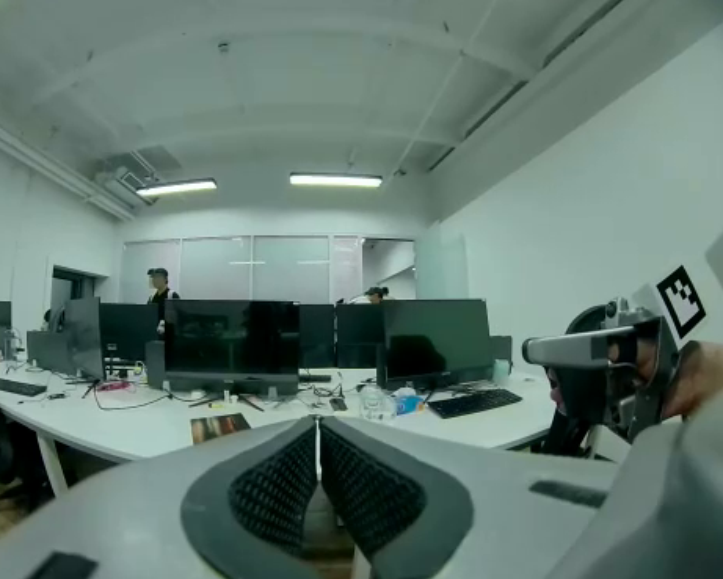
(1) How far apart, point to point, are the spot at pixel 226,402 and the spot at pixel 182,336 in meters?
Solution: 0.36m
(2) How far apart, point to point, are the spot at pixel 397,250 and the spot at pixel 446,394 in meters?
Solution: 3.04m
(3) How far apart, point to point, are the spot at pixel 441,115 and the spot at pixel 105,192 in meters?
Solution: 4.90m
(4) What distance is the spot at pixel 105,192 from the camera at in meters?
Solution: 2.11m
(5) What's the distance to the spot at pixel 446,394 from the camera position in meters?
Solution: 1.10m
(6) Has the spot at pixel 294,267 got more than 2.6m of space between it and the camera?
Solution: yep
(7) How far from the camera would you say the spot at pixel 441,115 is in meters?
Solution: 2.84m
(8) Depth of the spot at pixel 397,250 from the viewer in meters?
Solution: 3.91m
